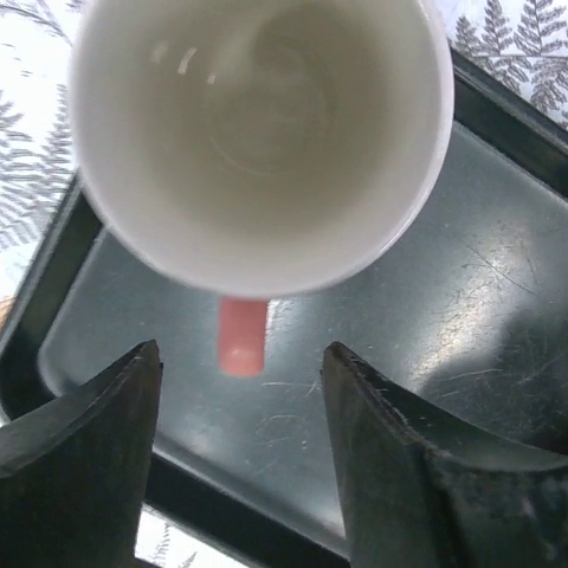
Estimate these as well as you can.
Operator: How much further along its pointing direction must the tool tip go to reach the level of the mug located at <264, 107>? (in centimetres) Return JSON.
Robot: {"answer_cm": 10.3}
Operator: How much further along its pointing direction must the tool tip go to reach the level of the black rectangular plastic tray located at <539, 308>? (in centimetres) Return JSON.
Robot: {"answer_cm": 5.5}
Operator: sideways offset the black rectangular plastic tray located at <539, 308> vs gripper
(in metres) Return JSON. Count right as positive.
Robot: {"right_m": 0.130}
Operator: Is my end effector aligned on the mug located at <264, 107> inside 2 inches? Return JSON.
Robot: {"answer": true}
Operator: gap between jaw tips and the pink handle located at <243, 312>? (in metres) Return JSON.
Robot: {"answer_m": 0.017}
